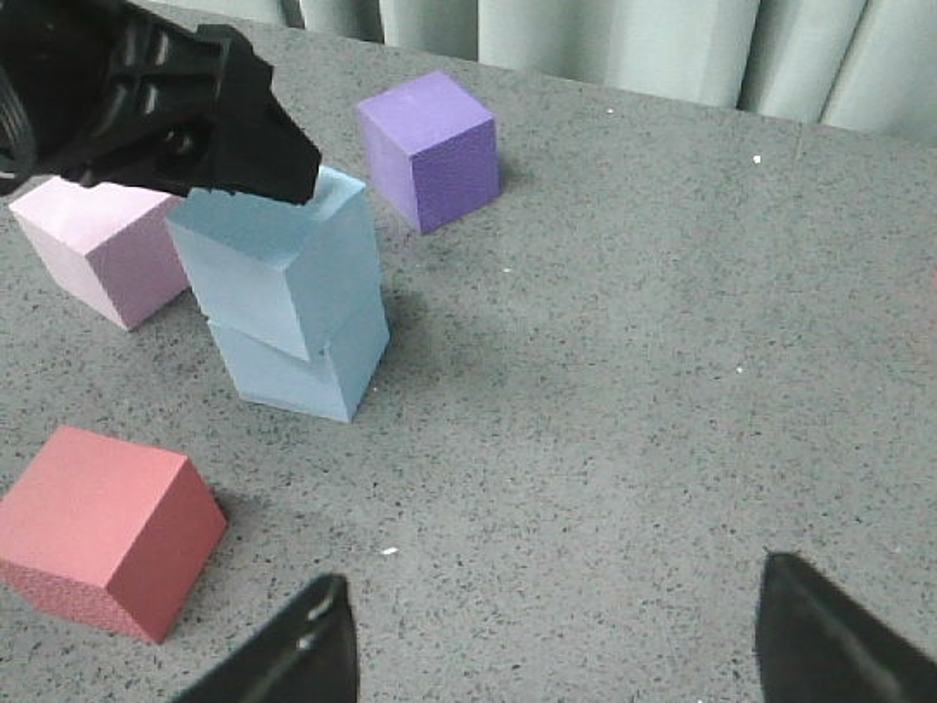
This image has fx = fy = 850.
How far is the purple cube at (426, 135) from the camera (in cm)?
49.3
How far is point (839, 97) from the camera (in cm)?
59.0
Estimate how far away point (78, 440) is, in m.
0.36
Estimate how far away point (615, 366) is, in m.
0.47
